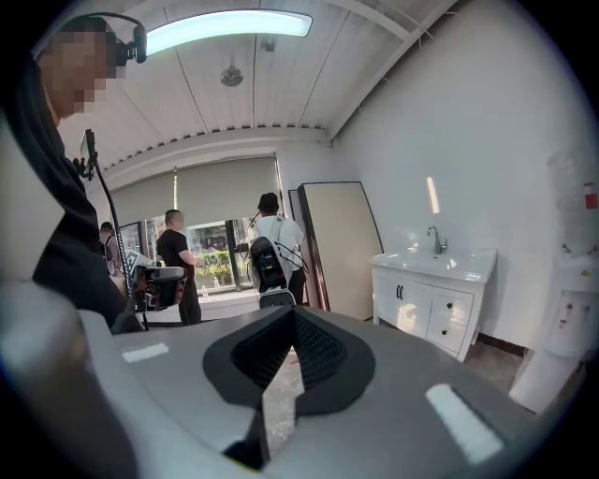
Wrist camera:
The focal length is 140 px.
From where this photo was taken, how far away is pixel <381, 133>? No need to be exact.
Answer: 137 cm
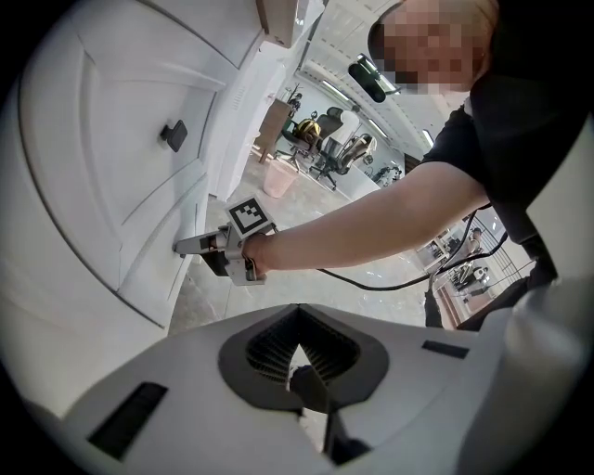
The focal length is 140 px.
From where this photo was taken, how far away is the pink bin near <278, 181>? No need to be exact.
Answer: 113 cm
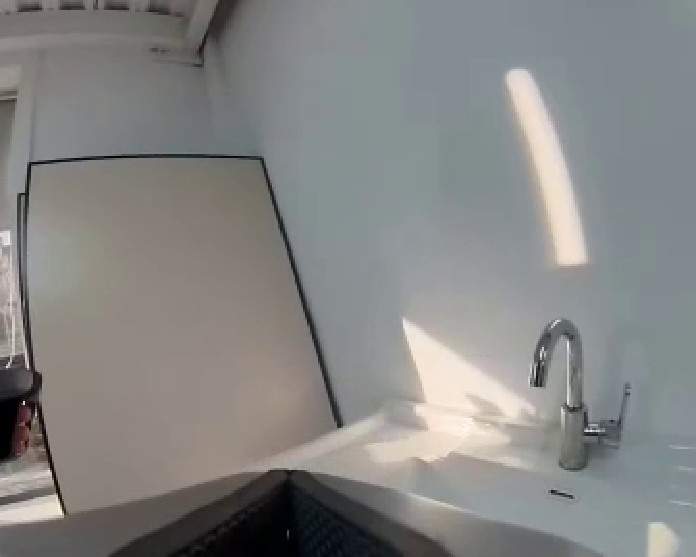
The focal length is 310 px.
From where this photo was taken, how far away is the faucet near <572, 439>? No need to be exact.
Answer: 45 cm
